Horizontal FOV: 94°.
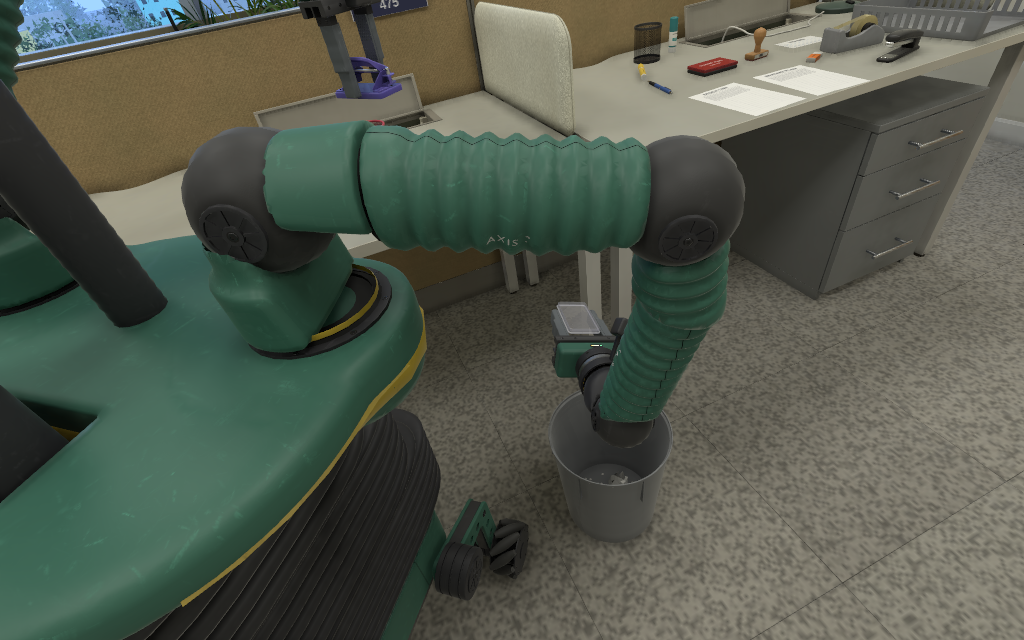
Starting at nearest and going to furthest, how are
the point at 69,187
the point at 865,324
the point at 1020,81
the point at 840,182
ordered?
the point at 69,187 → the point at 840,182 → the point at 865,324 → the point at 1020,81

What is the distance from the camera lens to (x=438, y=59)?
1.414 meters

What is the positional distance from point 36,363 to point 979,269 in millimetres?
2401

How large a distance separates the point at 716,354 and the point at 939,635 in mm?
806

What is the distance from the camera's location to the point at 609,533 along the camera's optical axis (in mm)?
1088

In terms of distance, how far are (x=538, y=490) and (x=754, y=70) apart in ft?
4.119

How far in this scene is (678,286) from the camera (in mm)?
374

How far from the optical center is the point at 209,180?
1.043ft

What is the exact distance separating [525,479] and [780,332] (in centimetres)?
96.8

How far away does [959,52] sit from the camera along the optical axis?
1.164m

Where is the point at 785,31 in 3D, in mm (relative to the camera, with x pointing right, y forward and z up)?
(872, 1524, 919)

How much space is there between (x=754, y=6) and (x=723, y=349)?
1193mm

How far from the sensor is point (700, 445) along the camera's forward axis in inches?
50.76

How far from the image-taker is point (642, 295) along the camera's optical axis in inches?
15.98

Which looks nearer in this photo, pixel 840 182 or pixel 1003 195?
pixel 840 182

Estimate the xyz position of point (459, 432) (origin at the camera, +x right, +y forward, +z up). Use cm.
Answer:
(-15.7, 143.4, -33.7)

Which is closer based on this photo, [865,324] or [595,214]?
[595,214]

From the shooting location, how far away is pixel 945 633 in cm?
91.1

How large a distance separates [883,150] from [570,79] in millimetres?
952

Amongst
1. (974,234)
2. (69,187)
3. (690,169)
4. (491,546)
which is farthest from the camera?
(974,234)

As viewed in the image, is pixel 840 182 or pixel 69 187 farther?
pixel 840 182

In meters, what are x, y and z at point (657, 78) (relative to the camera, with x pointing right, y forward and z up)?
(0.409, 1.345, 0.679)

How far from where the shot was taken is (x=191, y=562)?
284mm
